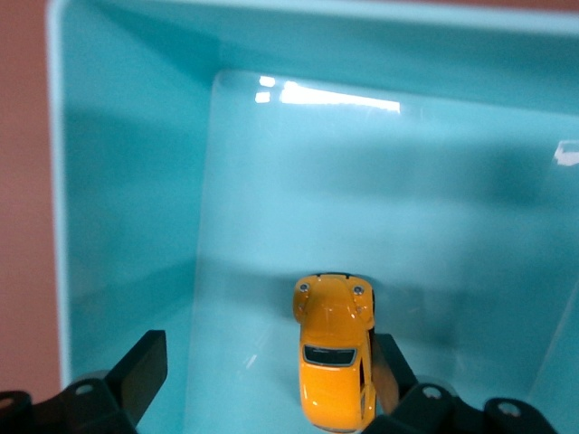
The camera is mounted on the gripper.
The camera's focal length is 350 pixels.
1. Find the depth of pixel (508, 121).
17.4 cm
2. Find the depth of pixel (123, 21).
13.4 cm
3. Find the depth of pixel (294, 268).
22.3 cm
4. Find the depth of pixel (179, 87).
18.3 cm
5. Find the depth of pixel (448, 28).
9.4 cm
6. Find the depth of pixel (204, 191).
22.6 cm
